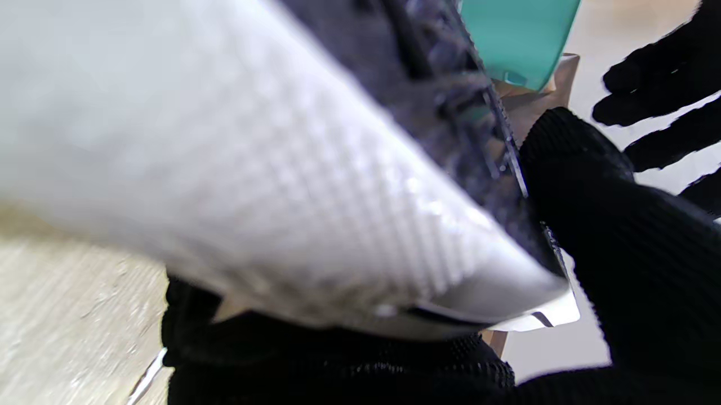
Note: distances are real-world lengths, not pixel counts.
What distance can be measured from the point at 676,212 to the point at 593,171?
0.62 inches

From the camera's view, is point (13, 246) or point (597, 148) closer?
point (597, 148)

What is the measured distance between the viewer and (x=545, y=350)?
17.68 inches

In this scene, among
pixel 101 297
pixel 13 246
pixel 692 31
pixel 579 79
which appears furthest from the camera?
pixel 579 79

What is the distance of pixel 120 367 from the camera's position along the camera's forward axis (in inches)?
5.42

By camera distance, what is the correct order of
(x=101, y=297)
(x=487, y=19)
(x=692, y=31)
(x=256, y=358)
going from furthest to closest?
(x=487, y=19) > (x=692, y=31) > (x=101, y=297) > (x=256, y=358)

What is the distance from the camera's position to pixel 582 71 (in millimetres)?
608

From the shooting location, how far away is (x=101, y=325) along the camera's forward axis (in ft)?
0.405

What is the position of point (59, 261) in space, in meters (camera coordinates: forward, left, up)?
(0.103, 0.104, -0.021)

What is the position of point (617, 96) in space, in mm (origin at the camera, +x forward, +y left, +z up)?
(188, -154, 64)

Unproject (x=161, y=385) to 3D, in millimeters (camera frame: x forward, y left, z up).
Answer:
(164, 112, -101)

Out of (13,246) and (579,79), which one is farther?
(579,79)

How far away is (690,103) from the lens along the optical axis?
0.580 ft

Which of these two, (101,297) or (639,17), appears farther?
(639,17)

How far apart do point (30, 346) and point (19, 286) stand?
0.99 inches

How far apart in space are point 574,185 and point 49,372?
0.181 m

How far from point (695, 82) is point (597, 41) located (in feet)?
1.975

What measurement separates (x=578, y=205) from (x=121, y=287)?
0.163 m

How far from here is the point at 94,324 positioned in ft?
0.396

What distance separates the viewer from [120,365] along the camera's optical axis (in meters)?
0.138

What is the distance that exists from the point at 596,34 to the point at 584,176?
0.792 metres

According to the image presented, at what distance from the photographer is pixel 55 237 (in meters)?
0.099

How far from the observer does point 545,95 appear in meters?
0.597
